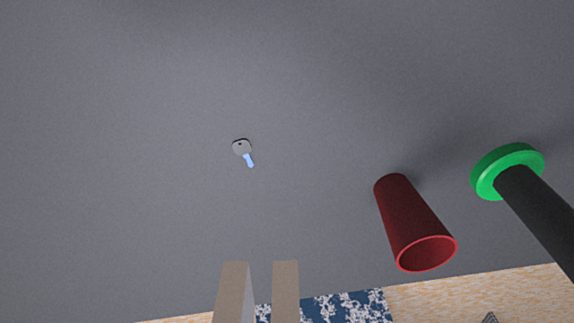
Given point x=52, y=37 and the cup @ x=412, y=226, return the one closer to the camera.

Point x=52, y=37 is nearer.

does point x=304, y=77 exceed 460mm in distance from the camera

No

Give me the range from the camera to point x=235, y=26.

Roughly 290mm.

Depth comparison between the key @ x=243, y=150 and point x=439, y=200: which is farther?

Probably point x=439, y=200.

